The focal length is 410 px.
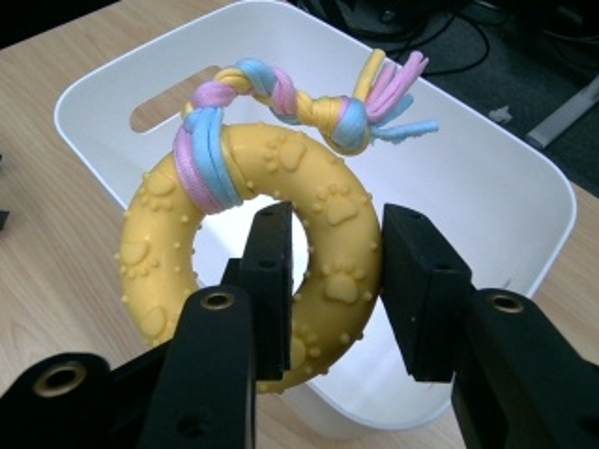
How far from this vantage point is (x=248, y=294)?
0.073 meters

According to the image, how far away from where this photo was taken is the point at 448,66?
143.2 centimetres

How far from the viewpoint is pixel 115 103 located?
26.9 cm

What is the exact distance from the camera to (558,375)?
0.054 meters

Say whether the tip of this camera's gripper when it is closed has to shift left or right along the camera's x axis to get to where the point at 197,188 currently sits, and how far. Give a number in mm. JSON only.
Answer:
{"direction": "left", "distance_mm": 34}

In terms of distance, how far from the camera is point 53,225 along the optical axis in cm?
35.6

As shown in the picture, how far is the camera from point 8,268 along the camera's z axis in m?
0.333

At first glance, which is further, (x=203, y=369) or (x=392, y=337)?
(x=392, y=337)

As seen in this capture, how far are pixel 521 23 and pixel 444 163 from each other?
5.208ft

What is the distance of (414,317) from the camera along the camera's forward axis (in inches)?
3.06

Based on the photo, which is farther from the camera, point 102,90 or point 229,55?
point 229,55

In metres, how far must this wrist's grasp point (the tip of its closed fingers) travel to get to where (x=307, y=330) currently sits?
0.027

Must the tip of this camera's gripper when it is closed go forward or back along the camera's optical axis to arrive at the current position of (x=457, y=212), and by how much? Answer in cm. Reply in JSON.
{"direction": "forward", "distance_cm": 18.3}

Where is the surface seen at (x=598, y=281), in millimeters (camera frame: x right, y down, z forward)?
(257, 49, 344)

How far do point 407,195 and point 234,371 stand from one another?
0.290 meters

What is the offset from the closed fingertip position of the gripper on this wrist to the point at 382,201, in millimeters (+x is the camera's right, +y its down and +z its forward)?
(62, -27, 238)

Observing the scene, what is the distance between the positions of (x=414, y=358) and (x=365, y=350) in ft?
0.784

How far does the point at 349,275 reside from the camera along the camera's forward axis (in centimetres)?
9.2

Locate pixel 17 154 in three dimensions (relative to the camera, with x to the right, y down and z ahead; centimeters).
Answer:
(-27.3, -6.8, 39.6)

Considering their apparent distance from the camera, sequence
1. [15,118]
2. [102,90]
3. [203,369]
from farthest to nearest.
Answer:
1. [15,118]
2. [102,90]
3. [203,369]

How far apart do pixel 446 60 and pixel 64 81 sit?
1.341 m

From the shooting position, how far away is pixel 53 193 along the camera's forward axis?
373 mm

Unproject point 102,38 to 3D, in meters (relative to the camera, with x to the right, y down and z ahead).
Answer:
(-0.237, -0.224, 0.489)

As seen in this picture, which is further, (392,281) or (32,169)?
(32,169)

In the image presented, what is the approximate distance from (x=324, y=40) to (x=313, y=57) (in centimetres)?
1.9

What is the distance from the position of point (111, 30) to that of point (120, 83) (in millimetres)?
297

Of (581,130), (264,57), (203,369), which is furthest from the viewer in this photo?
(581,130)
